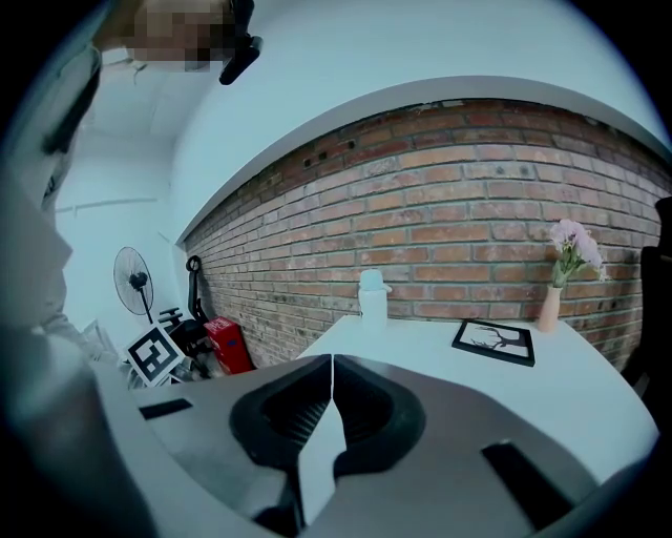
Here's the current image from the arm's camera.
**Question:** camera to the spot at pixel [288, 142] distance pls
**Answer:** ~18.4 in

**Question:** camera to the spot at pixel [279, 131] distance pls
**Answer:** ~16.6 in

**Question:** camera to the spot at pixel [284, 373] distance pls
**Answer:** ~3.1 in

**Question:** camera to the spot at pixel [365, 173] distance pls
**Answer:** ~18.4 in

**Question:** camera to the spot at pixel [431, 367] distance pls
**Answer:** ~11.1 in

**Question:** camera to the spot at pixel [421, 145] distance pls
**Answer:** ~14.3 in

